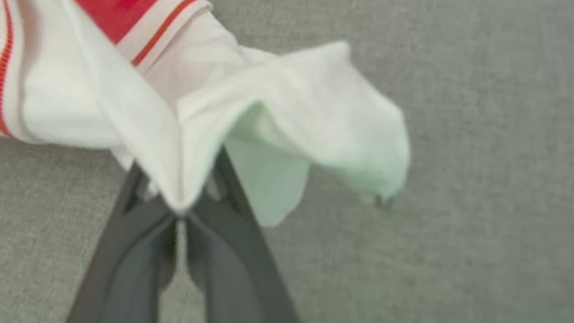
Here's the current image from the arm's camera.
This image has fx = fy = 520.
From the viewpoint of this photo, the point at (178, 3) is 197 millimetres away.
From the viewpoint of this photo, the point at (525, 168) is 185 millimetres away.
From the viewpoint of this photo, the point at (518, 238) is 175 millimetres away.
